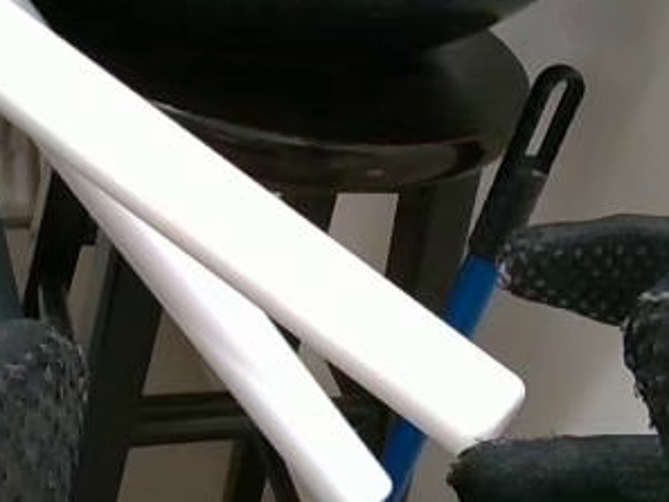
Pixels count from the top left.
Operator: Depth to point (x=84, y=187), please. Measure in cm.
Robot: Around 30.3 centimetres
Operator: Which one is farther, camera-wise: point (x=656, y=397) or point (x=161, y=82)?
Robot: Point (x=161, y=82)
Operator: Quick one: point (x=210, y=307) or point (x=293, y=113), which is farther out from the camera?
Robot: Point (x=293, y=113)
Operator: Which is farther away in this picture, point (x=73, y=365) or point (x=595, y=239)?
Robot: Point (x=595, y=239)
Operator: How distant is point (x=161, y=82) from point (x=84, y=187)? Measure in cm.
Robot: Around 10.5 centimetres
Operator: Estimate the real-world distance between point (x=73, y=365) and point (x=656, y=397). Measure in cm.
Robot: Around 6.3 centimetres
